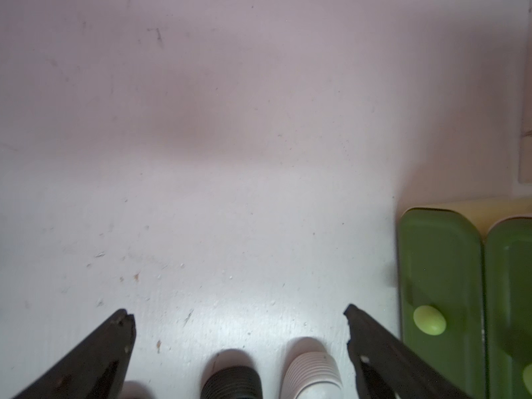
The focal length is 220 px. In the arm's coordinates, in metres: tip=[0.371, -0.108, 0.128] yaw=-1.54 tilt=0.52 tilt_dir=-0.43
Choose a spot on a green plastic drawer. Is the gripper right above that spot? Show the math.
Green plastic drawer: at (439, 240)
Going straight down, the gripper lands at: (206, 253)
Error right in the image ~ 0.212 m
Error up in the image ~ 0.009 m
Image right, in the arm's axes = (cos(yaw), sin(yaw)) = (cos(-1.54), sin(-1.54)) = (0.031, -1.000)
Image up, in the arm's axes = (-sin(yaw), cos(yaw)) = (1.000, 0.031)
Move = error right * image right + error up * image up = 0.212 * (0.031, -1.000) + 0.009 * (1.000, 0.031) = (0.016, -0.212) m
Target = tip + move = (0.371, -0.108) + (0.016, -0.212) = (0.387, -0.320) m
Distance to move = sqrt(0.016**2 + (-0.212)**2) = 0.213 m
Lined up (within 0.02 m)? 0.213 >= 0.02, so no
